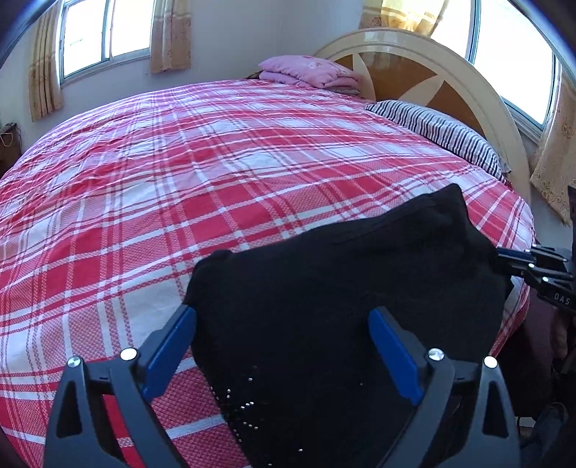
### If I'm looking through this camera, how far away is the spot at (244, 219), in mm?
Estimated at 205 millimeters.

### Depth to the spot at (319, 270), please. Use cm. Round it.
That's 13 centimeters.

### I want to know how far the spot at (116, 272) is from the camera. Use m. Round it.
Close to 0.14 meters.

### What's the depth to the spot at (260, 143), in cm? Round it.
Roughly 34 centimeters.

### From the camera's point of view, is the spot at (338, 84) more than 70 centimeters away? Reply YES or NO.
YES

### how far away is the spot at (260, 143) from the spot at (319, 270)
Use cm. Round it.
I get 28 centimeters.

